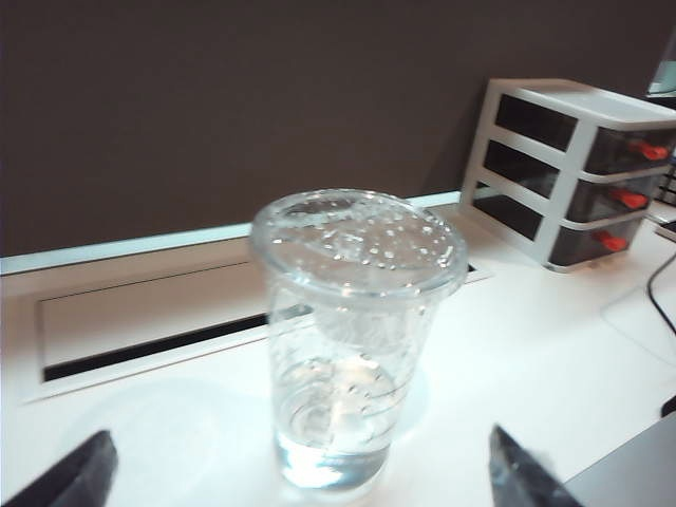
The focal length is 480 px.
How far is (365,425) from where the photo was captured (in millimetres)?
230

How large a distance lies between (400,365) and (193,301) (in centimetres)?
23.4

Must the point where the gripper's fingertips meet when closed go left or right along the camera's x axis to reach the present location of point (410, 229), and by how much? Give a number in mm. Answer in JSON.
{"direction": "right", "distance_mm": 39}

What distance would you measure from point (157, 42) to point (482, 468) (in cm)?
36.8

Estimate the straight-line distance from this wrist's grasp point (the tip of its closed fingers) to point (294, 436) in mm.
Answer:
157

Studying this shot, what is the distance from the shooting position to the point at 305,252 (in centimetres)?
19.5

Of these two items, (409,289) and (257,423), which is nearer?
(409,289)

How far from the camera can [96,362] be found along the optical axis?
327mm

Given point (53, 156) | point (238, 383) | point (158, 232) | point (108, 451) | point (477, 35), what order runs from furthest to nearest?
point (477, 35), point (158, 232), point (53, 156), point (238, 383), point (108, 451)

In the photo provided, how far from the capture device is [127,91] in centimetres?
36.7

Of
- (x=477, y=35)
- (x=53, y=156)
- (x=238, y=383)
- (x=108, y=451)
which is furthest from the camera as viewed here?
(x=477, y=35)

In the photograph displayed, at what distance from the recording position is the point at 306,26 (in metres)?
0.405

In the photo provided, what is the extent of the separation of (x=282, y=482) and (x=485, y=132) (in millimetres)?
430

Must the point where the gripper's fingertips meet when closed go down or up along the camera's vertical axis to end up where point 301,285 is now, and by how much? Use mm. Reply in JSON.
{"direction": "up", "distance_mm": 26}

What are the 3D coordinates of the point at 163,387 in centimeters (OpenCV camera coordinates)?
(-12.0, 8.7, 31.5)

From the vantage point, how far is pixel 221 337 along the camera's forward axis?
0.361 m

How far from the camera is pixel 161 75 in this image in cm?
37.2

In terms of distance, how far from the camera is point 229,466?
0.269 metres

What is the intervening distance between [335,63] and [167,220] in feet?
0.688

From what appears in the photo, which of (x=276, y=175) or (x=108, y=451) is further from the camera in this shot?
(x=276, y=175)

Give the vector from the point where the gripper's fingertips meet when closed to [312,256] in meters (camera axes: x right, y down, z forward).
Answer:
(-0.005, -0.037, 0.099)

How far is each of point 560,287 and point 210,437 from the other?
0.357 meters

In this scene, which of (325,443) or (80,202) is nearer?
(325,443)

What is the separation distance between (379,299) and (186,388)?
0.193m

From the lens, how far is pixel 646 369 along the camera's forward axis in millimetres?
380

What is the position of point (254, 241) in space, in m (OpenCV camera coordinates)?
(-0.038, -0.006, 0.198)

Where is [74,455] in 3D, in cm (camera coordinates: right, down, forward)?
(-4.8, 3.6, 8.5)
